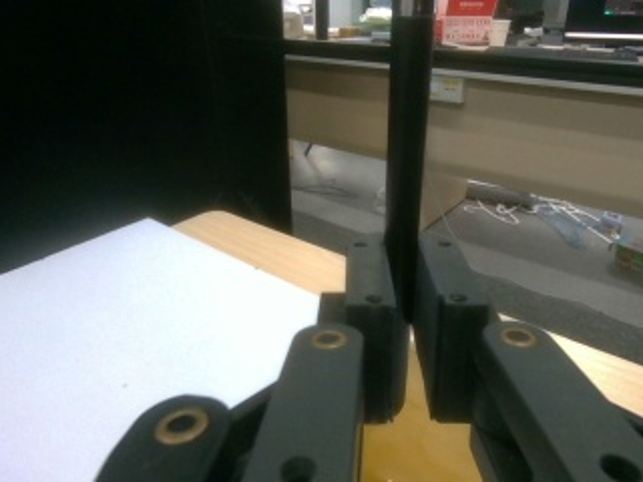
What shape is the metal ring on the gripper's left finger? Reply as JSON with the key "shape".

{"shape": "round"}

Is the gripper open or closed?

Nearly closed

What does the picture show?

A dark gripper is over a light wooden table with a white sheet on it, with a desk and loose cables on the floor in the background.

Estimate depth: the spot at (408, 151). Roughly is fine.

Around 9 cm

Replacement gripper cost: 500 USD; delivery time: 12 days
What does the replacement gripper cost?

500 USD

